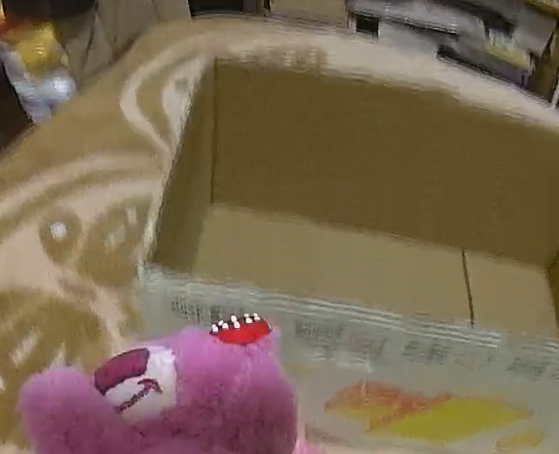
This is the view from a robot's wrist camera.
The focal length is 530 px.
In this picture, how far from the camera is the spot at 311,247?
32.4cm

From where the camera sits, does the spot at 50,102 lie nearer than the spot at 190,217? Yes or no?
no

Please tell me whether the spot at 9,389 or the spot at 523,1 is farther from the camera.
the spot at 523,1

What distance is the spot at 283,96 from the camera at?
27.2cm

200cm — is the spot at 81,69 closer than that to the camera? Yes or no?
yes

